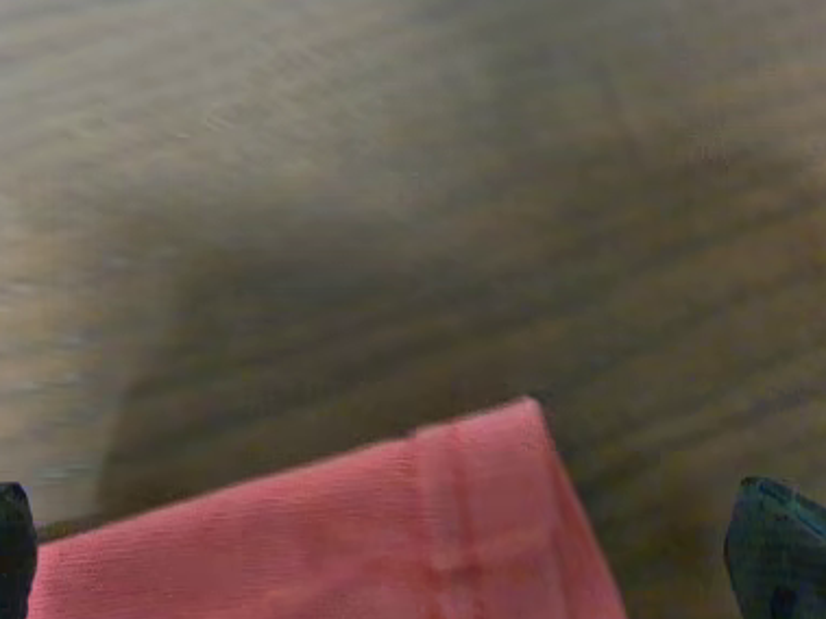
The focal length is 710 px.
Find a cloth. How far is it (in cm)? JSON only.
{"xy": [397, 561], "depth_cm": 10.7}
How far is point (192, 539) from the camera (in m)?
0.11
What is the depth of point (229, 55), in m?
0.13
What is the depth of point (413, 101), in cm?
12.9
